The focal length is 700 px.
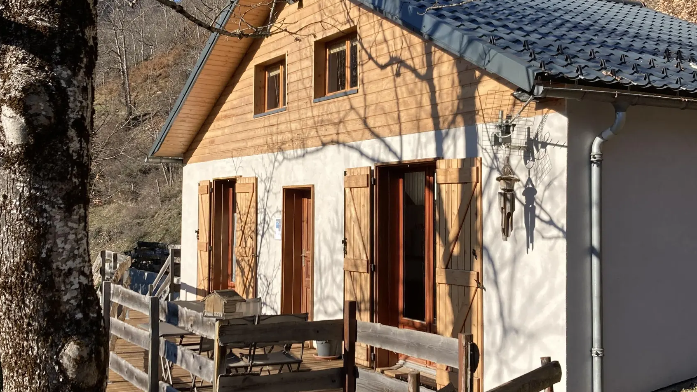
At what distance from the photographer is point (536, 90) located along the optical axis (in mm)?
5287

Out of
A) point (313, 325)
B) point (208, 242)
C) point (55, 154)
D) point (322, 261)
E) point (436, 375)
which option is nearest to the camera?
point (55, 154)

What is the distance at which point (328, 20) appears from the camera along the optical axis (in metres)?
8.79

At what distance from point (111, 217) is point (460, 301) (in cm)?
2225

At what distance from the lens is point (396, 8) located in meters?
7.03

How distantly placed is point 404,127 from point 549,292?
2.46m

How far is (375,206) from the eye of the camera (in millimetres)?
7639

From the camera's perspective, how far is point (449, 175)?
6623 millimetres

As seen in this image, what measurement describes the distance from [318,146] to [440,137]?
2386 mm

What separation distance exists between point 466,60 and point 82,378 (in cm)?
460

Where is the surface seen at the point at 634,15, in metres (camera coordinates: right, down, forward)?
(3.98, -2.52, 9.70)

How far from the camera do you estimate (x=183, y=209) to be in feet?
43.0

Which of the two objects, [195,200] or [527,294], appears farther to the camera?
[195,200]

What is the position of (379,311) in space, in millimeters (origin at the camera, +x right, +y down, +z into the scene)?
(336, 1254, 7571)

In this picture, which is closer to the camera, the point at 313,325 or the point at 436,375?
the point at 313,325

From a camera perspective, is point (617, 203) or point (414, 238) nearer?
point (617, 203)

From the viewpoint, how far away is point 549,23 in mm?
7263

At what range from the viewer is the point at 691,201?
6.48 metres

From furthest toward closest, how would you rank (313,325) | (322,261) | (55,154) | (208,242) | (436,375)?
(208,242), (322,261), (436,375), (313,325), (55,154)

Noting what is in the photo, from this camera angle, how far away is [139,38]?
35256 millimetres

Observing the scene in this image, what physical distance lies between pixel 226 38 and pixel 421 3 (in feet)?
13.3

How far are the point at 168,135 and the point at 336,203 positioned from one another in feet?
16.5

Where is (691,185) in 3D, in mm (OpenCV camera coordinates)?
(3201, -96, 6479)
